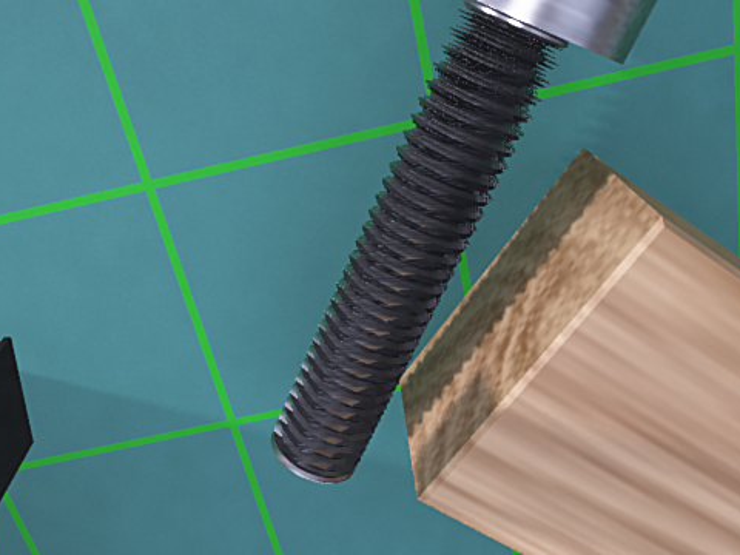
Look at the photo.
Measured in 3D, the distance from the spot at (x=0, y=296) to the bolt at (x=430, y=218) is 8 centimetres.
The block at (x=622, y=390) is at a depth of 11 centimetres.
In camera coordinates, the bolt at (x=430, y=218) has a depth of 11 centimetres.
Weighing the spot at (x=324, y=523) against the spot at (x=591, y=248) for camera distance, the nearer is the spot at (x=591, y=248).
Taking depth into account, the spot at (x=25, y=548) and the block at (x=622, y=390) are 12 centimetres apart.
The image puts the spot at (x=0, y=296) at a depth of 13 centimetres.
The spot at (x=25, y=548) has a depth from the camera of 16 centimetres.
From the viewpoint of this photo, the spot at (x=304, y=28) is 12 centimetres away.
